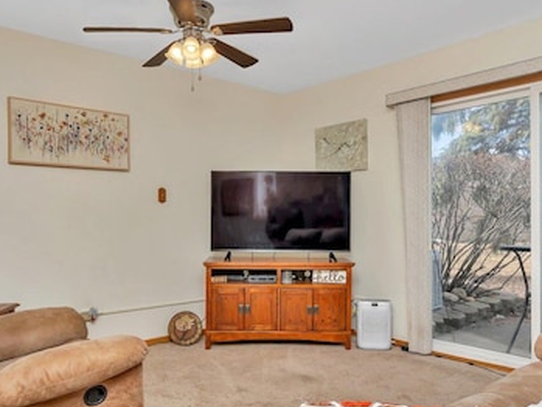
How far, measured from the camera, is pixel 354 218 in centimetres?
419

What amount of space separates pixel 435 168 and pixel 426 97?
601 mm

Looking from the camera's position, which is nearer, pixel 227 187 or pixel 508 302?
pixel 508 302

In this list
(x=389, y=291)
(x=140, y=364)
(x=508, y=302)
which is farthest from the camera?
(x=389, y=291)

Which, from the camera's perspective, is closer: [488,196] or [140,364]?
[140,364]

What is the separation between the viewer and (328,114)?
4.41 m

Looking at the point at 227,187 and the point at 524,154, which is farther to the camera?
the point at 227,187

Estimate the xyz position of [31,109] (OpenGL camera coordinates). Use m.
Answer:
(-1.77, 0.69, -3.25)

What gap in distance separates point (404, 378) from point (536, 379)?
4.72 feet

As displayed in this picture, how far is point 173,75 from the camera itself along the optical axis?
13.3 ft

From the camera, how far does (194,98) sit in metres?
4.19

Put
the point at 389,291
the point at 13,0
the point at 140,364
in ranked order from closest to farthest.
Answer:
1. the point at 140,364
2. the point at 13,0
3. the point at 389,291

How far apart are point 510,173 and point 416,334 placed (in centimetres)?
145

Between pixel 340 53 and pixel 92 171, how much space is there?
2.25 meters

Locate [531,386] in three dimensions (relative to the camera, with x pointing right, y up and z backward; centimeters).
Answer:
(96, -67, -162)

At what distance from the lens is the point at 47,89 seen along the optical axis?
3336 mm

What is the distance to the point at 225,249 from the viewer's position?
4054mm

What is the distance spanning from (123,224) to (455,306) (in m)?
2.85

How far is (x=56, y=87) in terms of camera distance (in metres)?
3.38

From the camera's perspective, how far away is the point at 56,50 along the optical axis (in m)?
3.39

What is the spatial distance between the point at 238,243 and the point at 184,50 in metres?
2.00

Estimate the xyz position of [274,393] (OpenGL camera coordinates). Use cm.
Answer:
(2, -119, -271)

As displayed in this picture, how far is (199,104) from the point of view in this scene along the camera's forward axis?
4.23 m
